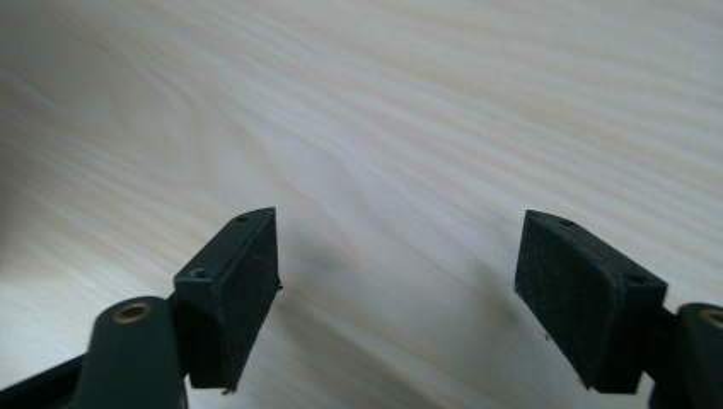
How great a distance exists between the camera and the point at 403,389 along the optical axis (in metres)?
0.100

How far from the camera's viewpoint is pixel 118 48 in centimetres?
15.3

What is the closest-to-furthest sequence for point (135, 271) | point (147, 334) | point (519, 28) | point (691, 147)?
point (147, 334) → point (135, 271) → point (691, 147) → point (519, 28)

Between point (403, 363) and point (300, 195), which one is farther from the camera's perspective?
point (300, 195)

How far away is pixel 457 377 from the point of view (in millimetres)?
101

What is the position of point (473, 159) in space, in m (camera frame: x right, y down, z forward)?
(0.040, -0.016, 0.131)

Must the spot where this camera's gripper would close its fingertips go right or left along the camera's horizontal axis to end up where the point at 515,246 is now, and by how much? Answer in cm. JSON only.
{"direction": "right", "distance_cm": 4.0}

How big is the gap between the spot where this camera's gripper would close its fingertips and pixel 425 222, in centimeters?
1.5

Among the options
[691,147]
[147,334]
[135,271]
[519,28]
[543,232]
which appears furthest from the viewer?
[519,28]

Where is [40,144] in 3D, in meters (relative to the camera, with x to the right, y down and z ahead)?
(-0.115, -0.022, 0.132)

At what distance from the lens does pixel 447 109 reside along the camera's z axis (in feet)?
0.460

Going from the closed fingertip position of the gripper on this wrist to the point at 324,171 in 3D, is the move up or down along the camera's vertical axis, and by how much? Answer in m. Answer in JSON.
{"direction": "up", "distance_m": 0.018}

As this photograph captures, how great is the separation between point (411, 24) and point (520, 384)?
14.2 centimetres

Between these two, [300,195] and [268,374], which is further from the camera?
[300,195]

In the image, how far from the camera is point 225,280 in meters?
0.064

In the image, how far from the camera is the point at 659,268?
114 mm

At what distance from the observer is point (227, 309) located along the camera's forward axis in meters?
0.066

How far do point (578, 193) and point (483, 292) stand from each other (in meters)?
0.050

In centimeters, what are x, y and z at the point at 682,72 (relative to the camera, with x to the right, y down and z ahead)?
(13.0, -5.3, 14.9)

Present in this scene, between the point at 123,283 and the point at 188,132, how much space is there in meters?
0.056

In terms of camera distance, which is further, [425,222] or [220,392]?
[425,222]

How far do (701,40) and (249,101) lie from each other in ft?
0.623

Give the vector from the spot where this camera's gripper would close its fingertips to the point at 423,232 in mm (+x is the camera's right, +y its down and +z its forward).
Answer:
(11, 3, 7)

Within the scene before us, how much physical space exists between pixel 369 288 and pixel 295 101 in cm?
7.6

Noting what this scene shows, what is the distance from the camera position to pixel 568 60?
0.497ft

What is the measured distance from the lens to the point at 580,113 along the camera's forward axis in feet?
0.459

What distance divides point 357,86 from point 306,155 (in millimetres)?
37
